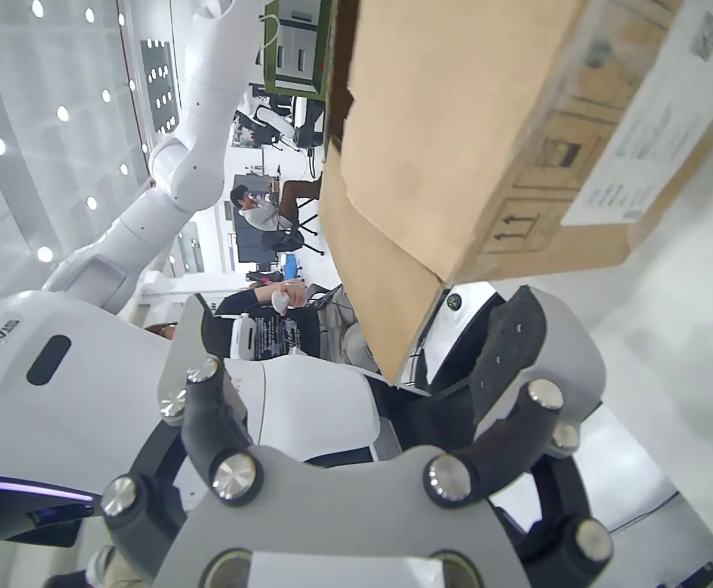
Prompt: What margin of depth does the spot at pixel <307, 320> have over the spot at pixel <458, 493>?
Options: 389 mm | 645 mm | 1069 mm
Response: 1069 mm

Prompt: Say which is nearer to the lens: the spot at pixel <110, 377> or the spot at pixel <334, 438>.
Options: the spot at pixel <334, 438> | the spot at pixel <110, 377>
Response: the spot at pixel <110, 377>

Prompt: How much is the distance from the spot at pixel <59, 205> to the spot at pixel <74, 153>?
Options: 1303 mm | 2673 mm | 1866 mm | 910 mm
Response: 910 mm

Prompt: Could you work out the distance between the spot at pixel <458, 493> and the spot at pixel <334, 438>?
Options: 42 mm | 428 mm | 91 mm | 197 mm
Response: 428 mm

Prompt: I need to know which of the spot at pixel <59, 205> and the spot at pixel <274, 21> is farther from the camera.
Options: the spot at pixel <59, 205> | the spot at pixel <274, 21>
Response: the spot at pixel <59, 205>

Prompt: the depth at the spot at pixel <74, 153>?
Options: 1870 mm | 3979 mm | 5806 mm | 2728 mm
Response: 3979 mm

Prompt: What distance separates the spot at pixel <307, 320> from the spot at pixel <274, 21>?
Options: 1586 mm | 6873 mm | 762 mm | 3302 mm
Response: 1586 mm

